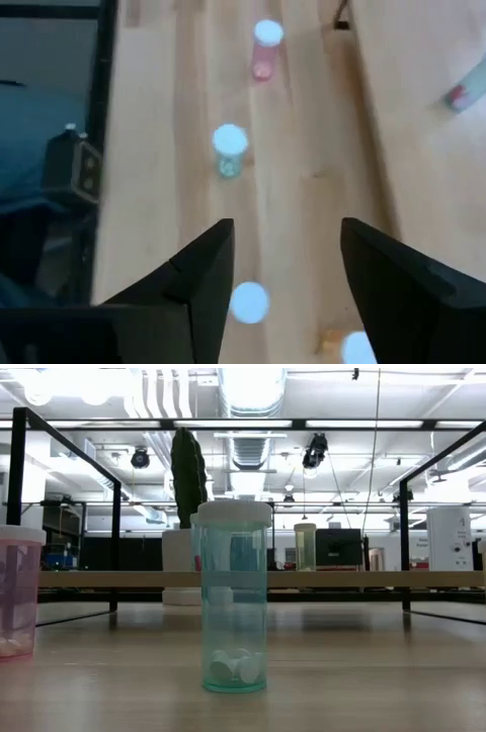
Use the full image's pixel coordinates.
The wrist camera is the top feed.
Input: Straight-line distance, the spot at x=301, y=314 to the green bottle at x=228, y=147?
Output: 0.152 meters
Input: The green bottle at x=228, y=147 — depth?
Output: 0.258 meters
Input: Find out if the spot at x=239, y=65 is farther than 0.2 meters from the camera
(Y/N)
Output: Y
